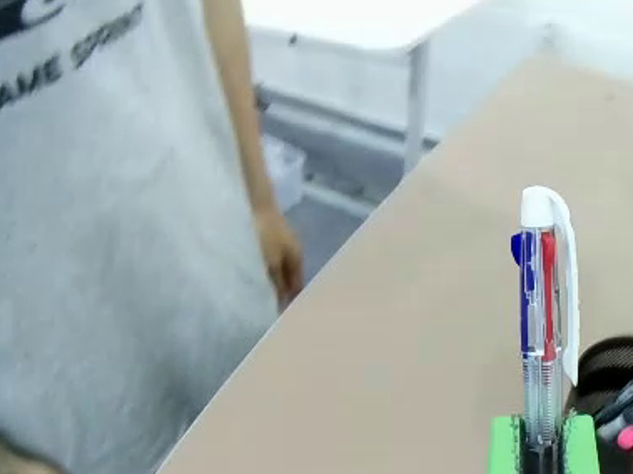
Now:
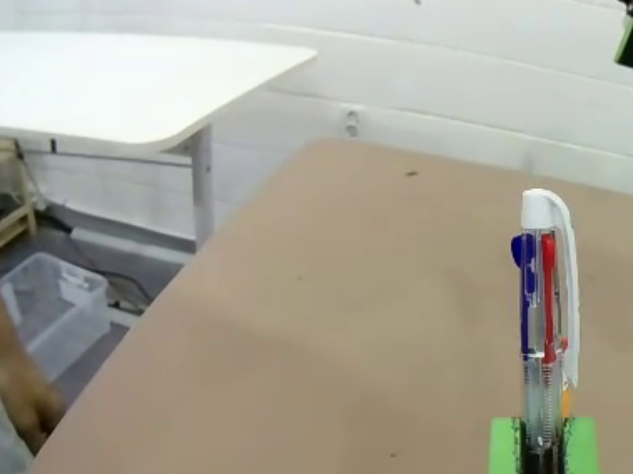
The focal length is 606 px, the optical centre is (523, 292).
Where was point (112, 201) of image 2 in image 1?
[310, 83]
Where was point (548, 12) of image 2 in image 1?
out of view
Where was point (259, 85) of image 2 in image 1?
[476, 5]
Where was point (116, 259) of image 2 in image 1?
[313, 138]
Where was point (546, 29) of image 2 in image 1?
out of view
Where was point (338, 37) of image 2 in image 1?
out of view
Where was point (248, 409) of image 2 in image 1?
[477, 259]
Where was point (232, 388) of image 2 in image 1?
[467, 243]
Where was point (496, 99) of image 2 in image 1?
out of view
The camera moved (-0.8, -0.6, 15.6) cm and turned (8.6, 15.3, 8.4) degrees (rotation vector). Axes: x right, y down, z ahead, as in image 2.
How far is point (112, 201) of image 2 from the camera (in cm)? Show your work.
Match in image 1: (310, 83)
Lens distortion: too large to triangulate
Depth by eye ≈ 180.8 cm
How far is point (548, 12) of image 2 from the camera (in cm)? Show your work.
Match in image 1: out of view, so can't triangulate
Depth by eye ≈ 141.2 cm
